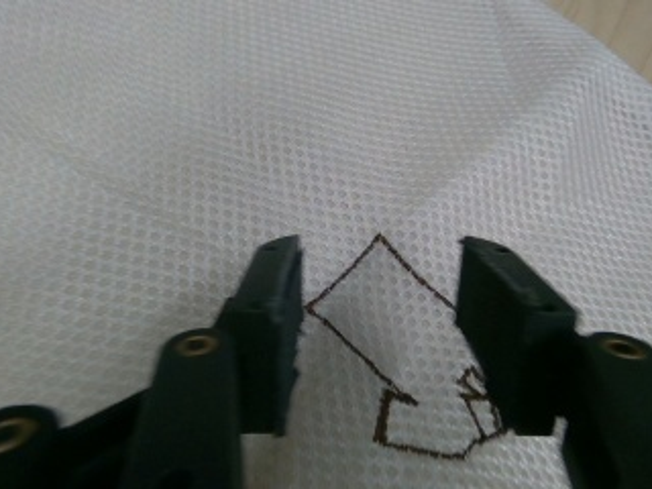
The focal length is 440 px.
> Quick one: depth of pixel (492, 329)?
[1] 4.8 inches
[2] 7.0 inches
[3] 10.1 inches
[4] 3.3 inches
4
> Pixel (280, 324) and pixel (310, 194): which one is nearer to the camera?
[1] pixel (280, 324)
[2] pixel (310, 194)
1
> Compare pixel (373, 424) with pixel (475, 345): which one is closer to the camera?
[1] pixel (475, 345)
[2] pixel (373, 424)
1
